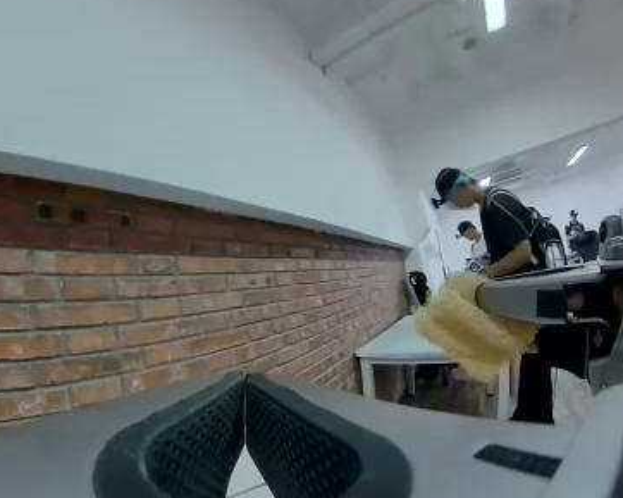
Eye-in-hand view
Q1. I need to know which of the sponge at x=467, y=321 and the point at x=129, y=185 is farther from the camera.
A1. point at x=129, y=185

Q2. camera to the point at x=229, y=302 distance pls
Give it in cm. Number only.
A2. 77.7

Q3. Let me know the depth of the point at x=154, y=329. Give it in cm. Number only.
A3. 54.2

Q4. How far is it from the sponge at x=467, y=321 over to the point at x=229, y=302? Give it in cm. Number only.
A4. 68.8

Q5. Tell me the distance between the camera and the point at x=274, y=238. Give it in cm. Number only.
A5. 105.7

